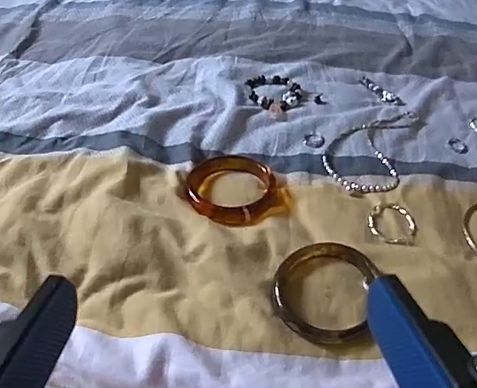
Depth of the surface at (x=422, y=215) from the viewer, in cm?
31.9 centimetres

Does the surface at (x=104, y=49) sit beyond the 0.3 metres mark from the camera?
yes

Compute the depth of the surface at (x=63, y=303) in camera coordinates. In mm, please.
100 millimetres

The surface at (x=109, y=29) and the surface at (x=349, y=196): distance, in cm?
46.3 centimetres

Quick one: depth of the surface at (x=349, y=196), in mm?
340 millimetres

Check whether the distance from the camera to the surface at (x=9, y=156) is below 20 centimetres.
no

